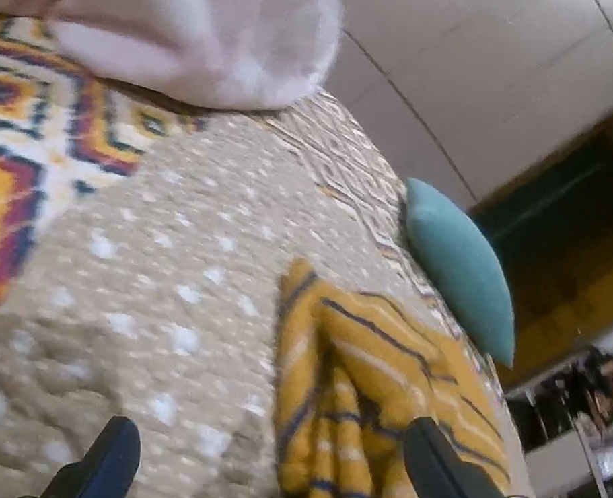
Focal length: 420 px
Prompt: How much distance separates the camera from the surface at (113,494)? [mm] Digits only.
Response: 75

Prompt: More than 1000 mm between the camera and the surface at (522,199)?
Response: Yes

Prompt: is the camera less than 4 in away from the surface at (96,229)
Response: No

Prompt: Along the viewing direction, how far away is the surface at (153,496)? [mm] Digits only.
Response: 120

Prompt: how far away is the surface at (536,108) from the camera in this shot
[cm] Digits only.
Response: 190.2

